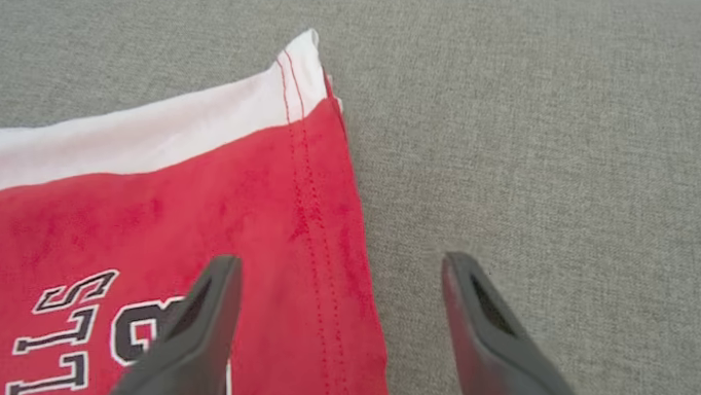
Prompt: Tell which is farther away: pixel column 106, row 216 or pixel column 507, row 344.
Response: Pixel column 106, row 216

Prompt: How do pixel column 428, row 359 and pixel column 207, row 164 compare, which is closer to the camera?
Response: Pixel column 428, row 359

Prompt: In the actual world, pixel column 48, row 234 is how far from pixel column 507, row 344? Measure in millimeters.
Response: Approx. 149 mm

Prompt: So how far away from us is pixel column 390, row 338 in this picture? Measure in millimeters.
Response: Approx. 153 mm

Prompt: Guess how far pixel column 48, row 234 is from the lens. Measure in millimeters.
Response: Approx. 164 mm

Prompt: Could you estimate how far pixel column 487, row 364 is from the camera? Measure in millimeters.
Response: Approx. 79 mm

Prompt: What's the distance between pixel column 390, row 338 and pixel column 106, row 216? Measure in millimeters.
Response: Approx. 101 mm

